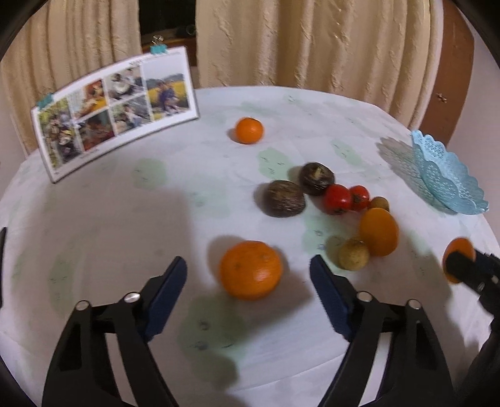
Input: Dragging the mouse pointer from the small orange at 250,266 to the large orange at 379,229 in this image, which way would it move, left or right?
Output: right
Input: Taking x to grow rightward, would the offset dx = x_object - x_centre for the large orange at 379,229 be positive or negative?
Output: positive
